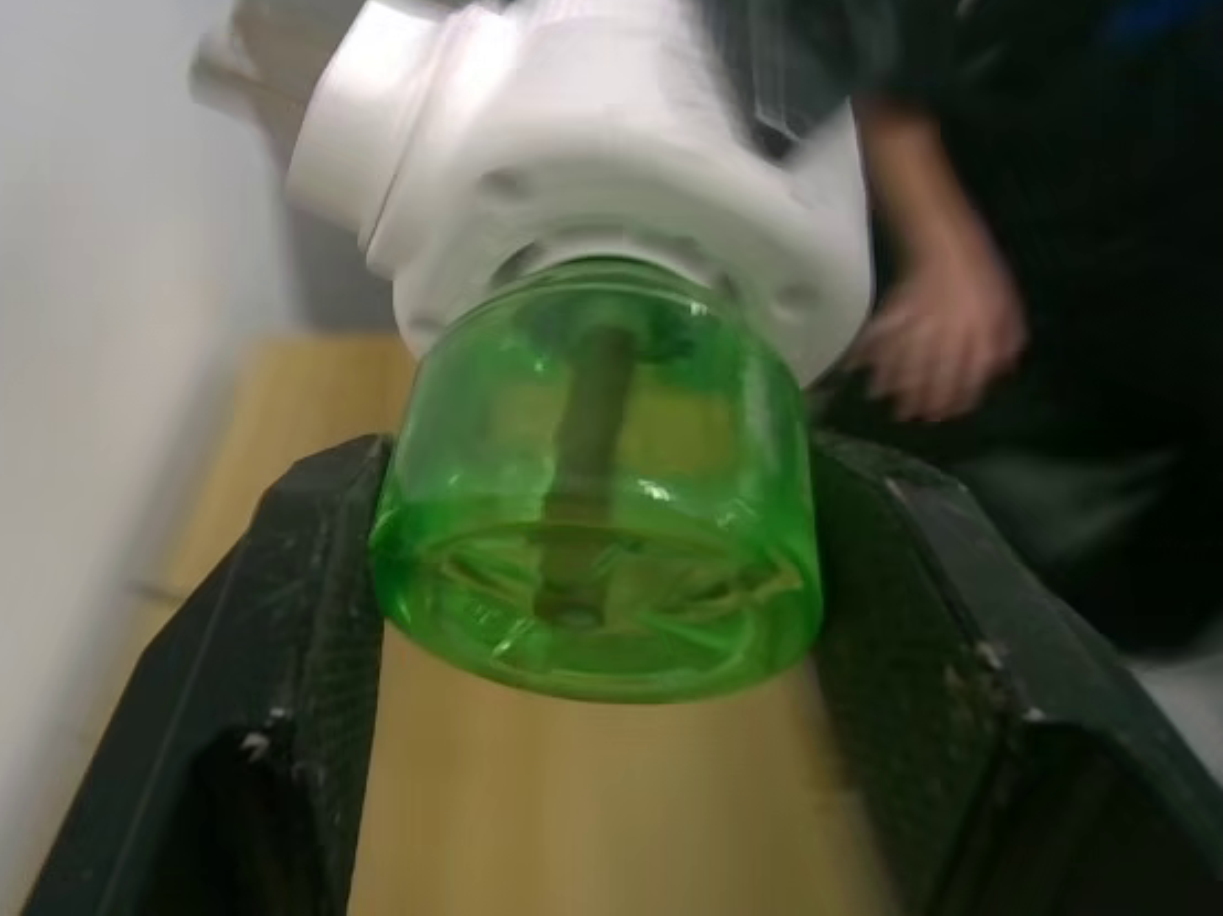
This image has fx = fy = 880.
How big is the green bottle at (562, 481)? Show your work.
True size ≈ 3.8 cm
Opposite edges: (387, 481), (806, 481)
Apparent size = 806 - 387 = 419 px
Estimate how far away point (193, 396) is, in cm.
50.2
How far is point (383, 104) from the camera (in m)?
0.098
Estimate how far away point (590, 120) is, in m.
0.088
